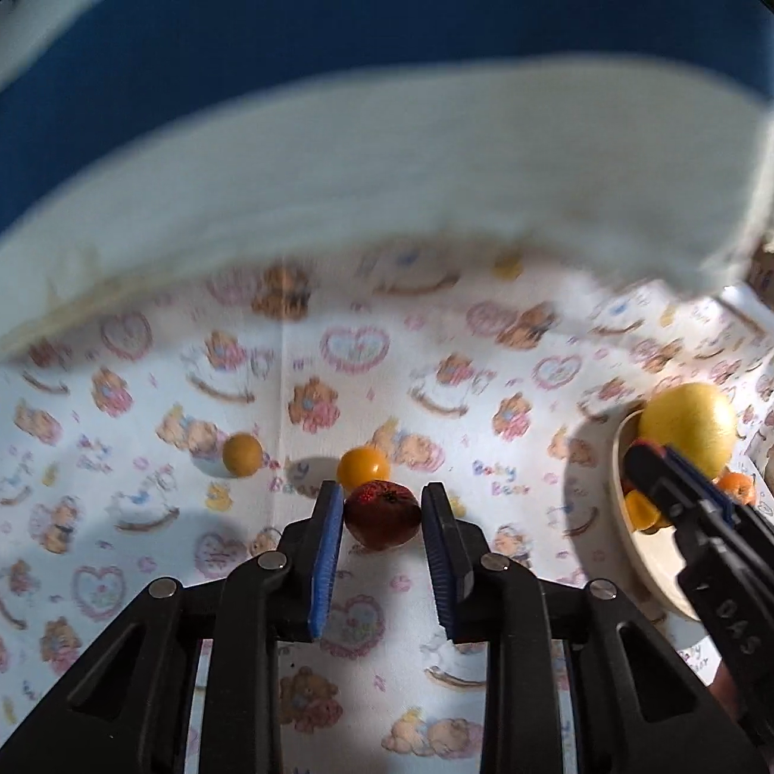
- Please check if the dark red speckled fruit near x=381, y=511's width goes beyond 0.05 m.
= No
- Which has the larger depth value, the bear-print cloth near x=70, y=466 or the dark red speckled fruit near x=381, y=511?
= bear-print cloth
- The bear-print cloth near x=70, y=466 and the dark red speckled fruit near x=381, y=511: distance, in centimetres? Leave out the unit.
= 21
